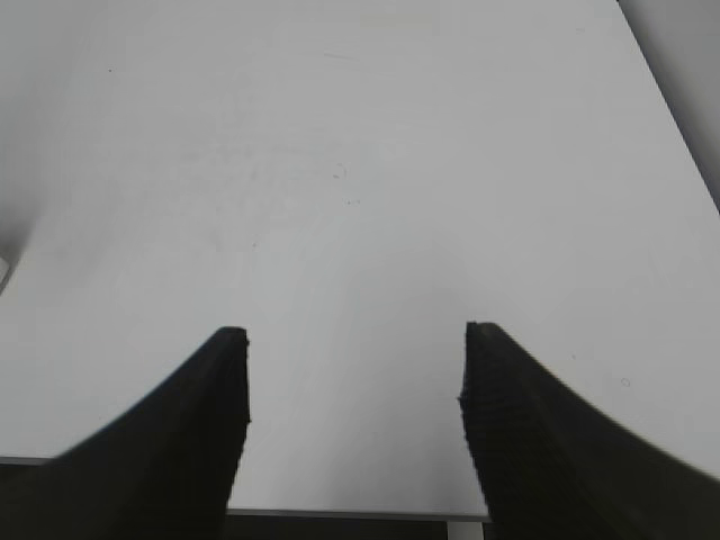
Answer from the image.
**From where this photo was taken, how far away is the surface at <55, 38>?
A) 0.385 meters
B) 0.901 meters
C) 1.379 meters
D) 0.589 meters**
D)

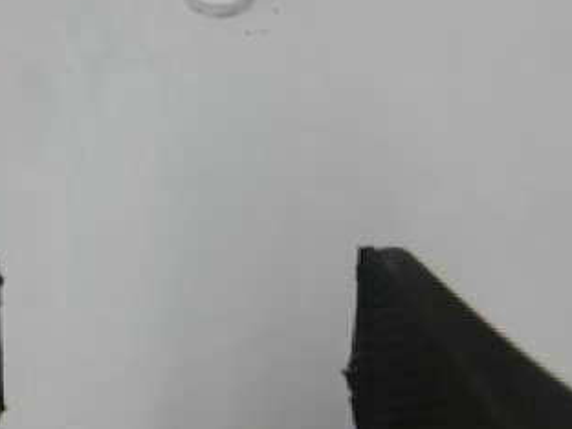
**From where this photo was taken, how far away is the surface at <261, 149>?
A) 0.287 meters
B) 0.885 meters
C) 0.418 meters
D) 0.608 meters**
C)

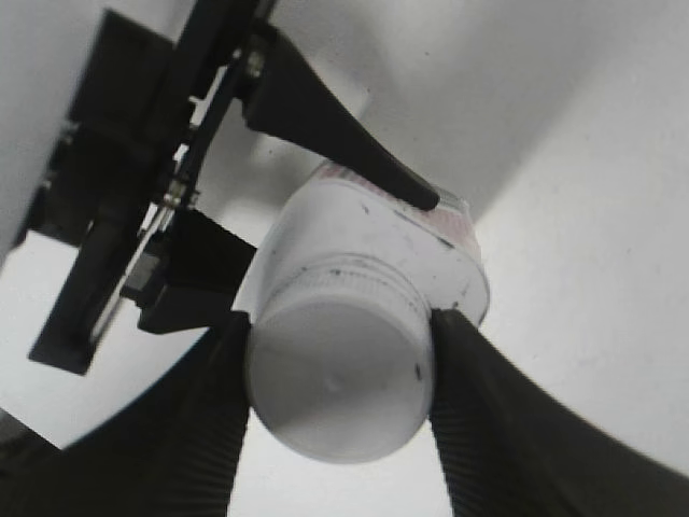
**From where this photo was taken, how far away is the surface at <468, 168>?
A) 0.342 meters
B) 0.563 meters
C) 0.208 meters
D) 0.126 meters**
C)

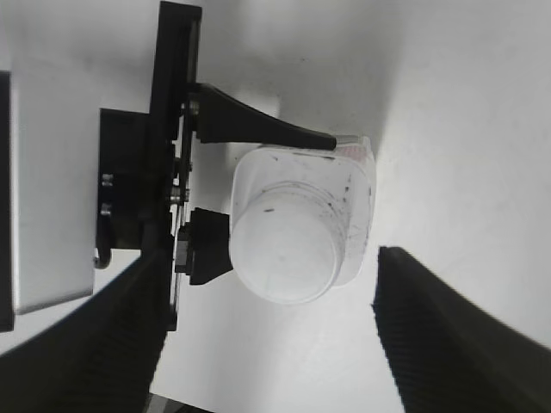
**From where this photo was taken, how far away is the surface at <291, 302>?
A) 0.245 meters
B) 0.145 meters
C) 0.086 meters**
B)

